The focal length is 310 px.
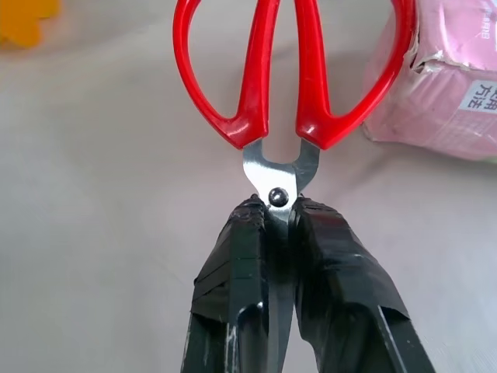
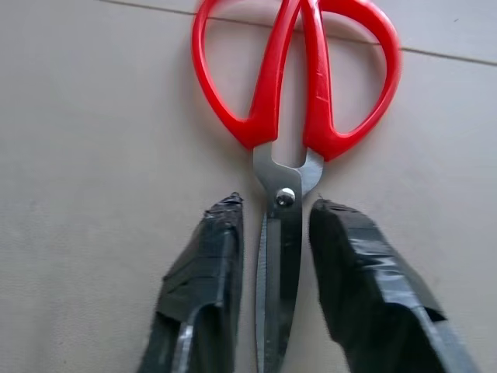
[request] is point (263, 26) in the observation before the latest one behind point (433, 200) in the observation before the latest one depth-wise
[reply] no
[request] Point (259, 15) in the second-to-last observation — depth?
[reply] 9.1 cm
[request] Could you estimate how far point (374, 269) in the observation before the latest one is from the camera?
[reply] 6.2 cm
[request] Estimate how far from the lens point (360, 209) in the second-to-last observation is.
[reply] 14.2 cm
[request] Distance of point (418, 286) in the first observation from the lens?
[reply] 12.8 cm
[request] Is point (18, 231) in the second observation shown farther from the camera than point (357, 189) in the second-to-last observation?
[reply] no
